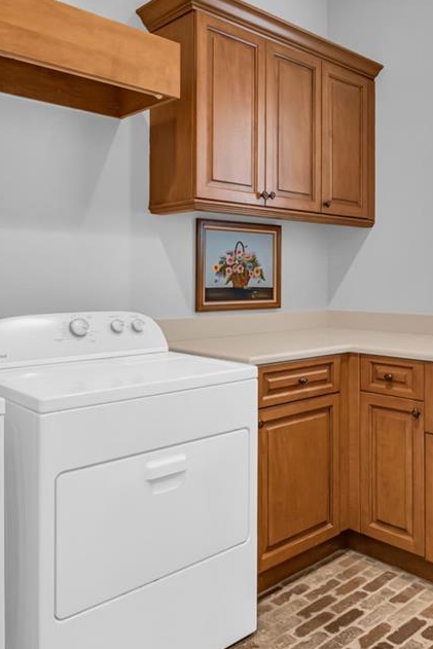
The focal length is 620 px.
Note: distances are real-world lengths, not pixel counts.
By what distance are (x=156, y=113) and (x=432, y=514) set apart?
6.41 ft

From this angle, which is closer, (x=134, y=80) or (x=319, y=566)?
(x=134, y=80)

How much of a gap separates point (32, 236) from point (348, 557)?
1.86 m

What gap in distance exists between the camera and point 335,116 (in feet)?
9.82

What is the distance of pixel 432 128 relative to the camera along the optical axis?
2.94 meters

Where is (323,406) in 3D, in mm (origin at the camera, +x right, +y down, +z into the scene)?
(443, 333, 2539)

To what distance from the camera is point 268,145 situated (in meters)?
2.68

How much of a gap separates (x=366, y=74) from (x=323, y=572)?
7.94 ft

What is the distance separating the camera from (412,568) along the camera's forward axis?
2.52 meters

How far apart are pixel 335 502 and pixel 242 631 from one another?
2.33ft

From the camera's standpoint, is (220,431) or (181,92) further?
(181,92)

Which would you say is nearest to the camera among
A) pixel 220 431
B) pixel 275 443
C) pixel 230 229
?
pixel 220 431

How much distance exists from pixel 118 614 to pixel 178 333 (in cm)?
124

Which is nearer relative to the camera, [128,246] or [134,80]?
[134,80]

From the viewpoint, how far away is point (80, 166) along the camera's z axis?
96.0 inches

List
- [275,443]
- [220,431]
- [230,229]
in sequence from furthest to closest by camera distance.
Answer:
[230,229] → [275,443] → [220,431]

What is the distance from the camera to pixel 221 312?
293 centimetres

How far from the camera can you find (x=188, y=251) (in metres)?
2.80

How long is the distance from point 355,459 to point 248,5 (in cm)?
196

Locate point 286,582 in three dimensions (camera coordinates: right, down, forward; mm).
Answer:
(284, 1014, 2510)

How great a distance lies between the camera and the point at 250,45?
101 inches

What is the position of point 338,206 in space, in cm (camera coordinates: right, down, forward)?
(62, -60, 304)

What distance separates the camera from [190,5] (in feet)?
7.71
